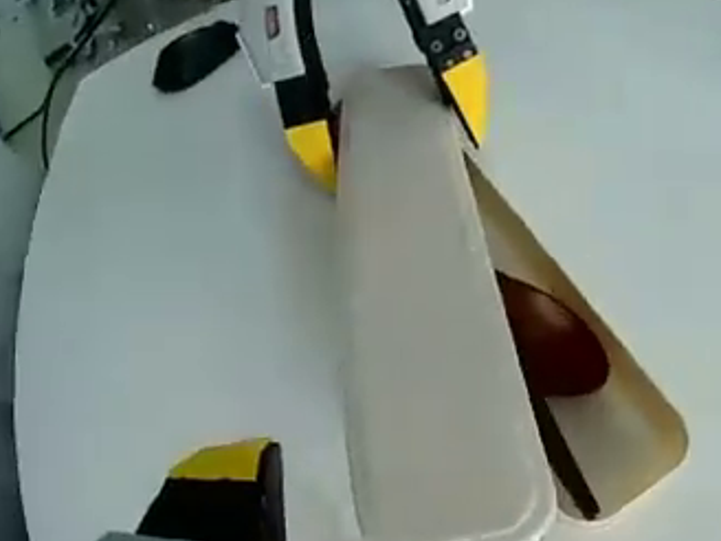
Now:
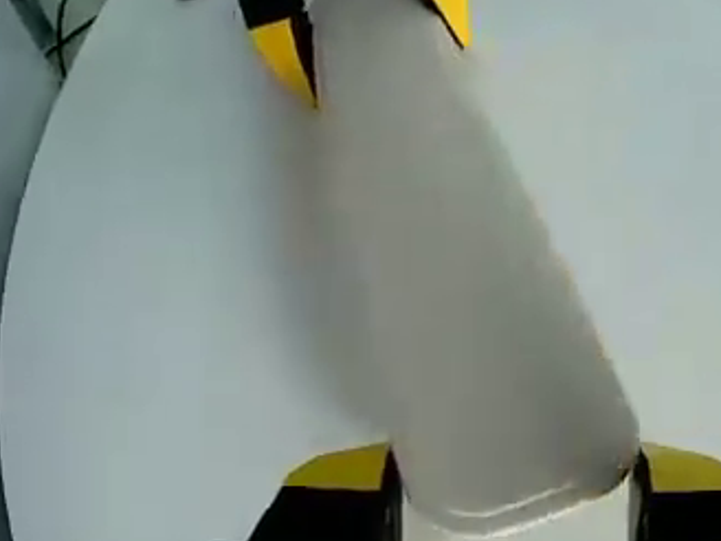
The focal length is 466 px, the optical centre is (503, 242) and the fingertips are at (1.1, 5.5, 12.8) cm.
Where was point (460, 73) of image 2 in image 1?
[476, 167]
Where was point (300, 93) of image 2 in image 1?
[329, 185]
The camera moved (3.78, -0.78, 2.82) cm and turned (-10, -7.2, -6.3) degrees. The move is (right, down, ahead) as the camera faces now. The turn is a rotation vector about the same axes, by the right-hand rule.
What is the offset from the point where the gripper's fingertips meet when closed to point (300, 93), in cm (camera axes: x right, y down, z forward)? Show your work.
Same point in image 1: (329, 185)
Lens distortion: too large to triangulate
Estimated depth ~ 19.0 cm
Right of the camera ~ -9.3 cm
Down from the camera ~ -6.8 cm
Offset = (right, down, depth) - fingertips = (-9.3, -6.8, 19.0) - (1.1, 5.5, 12.8) = (-10.4, -12.3, 6.2) cm
Would the fingertips close on that exact spot? no
